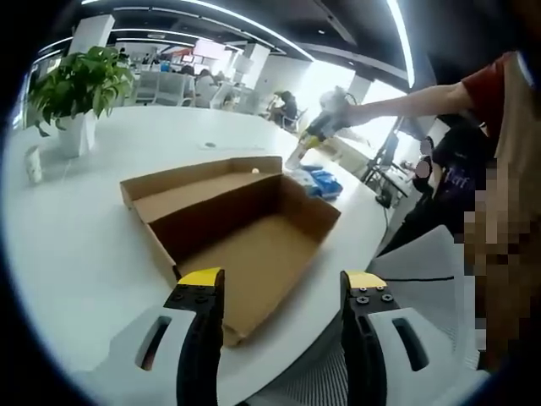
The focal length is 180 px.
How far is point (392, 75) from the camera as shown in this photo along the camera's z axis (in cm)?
305.3

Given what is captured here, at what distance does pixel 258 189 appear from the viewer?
33.3cm

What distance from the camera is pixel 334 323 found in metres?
0.228

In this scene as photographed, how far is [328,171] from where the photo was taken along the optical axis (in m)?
0.826

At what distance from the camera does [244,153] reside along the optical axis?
619mm

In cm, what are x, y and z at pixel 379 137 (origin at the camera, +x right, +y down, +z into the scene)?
(269.8, -156.7, 401.9)

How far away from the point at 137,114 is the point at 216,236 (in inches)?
30.53

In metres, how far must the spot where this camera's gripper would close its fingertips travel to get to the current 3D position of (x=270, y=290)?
0.150

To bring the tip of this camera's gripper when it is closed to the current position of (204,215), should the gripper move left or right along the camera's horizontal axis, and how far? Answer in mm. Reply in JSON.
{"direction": "left", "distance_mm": 103}

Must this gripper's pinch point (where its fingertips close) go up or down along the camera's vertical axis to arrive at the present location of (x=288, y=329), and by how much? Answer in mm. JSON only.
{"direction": "down", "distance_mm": 137}

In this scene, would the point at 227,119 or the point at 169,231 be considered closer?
the point at 169,231

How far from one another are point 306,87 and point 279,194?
18.286 feet

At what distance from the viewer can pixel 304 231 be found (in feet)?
1.279

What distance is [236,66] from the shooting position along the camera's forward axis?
3010 millimetres

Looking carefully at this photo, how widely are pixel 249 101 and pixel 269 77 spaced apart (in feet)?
10.385

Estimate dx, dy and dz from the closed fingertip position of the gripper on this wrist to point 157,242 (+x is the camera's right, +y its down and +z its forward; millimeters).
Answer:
(-120, -4, 24)

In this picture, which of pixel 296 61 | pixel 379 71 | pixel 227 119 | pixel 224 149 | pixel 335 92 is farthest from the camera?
pixel 296 61

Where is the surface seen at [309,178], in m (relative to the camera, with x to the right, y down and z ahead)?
(0.085, -0.048, 0.475)

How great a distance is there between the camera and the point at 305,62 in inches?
178.39

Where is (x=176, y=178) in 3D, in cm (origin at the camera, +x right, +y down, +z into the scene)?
(-20.6, -3.6, 32.1)

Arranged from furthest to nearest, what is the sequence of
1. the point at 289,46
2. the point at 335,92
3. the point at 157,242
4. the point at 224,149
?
the point at 289,46 > the point at 224,149 > the point at 335,92 > the point at 157,242

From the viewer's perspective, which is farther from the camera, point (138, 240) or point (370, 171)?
point (370, 171)

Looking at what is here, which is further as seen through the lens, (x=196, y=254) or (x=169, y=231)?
(x=196, y=254)

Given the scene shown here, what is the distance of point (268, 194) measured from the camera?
37.2cm

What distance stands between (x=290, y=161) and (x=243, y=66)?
12.898ft

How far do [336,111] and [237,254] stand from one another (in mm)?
411

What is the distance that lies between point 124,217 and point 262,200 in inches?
10.87
